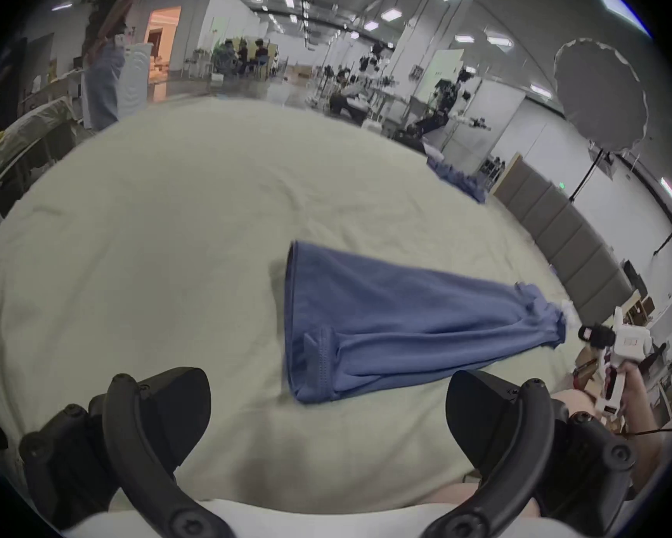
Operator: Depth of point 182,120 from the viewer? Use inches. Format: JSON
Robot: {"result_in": 16.2}
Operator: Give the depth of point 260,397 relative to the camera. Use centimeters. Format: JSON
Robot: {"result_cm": 14.1}
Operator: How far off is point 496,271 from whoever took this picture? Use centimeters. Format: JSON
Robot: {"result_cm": 43.1}
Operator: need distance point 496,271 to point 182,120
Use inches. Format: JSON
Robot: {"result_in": 35.1}
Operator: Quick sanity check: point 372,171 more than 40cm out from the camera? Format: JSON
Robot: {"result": true}
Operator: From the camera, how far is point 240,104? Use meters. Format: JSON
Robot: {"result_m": 0.622}
